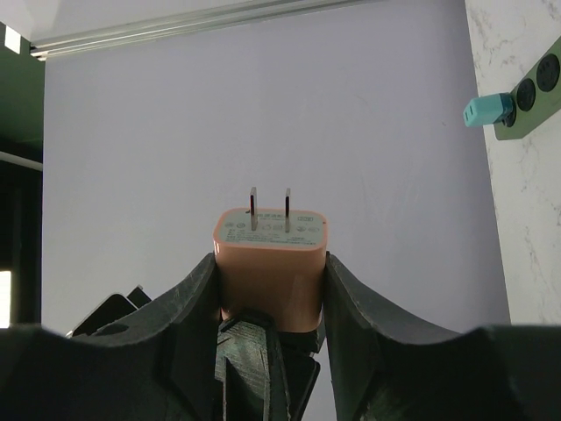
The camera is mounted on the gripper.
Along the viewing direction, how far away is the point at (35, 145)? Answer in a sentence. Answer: From the viewpoint of this photo, the point at (35, 145) is 2961 millimetres away.
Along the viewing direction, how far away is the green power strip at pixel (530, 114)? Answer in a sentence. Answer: From the viewpoint of this photo, the green power strip at pixel (530, 114) is 399 millimetres away.
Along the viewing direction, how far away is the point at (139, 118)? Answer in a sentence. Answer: From the viewpoint of this photo, the point at (139, 118) is 754 millimetres away.
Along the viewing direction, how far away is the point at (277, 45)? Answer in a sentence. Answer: From the viewpoint of this photo, the point at (277, 45) is 720 millimetres away.
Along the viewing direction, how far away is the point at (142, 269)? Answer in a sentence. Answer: From the viewpoint of this photo, the point at (142, 269) is 719 millimetres away.
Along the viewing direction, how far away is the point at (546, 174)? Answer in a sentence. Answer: From the viewpoint of this photo, the point at (546, 174) is 420 millimetres away.
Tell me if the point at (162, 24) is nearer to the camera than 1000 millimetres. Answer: yep
